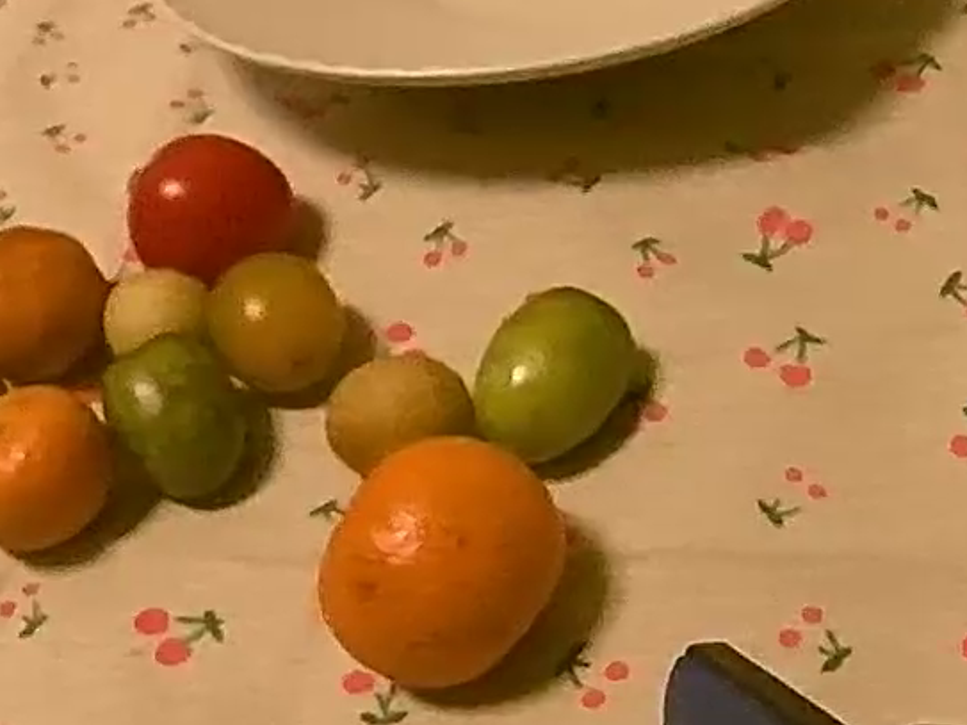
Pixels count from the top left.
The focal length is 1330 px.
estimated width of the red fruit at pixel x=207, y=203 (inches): 1.5
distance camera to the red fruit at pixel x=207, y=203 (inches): 11.9
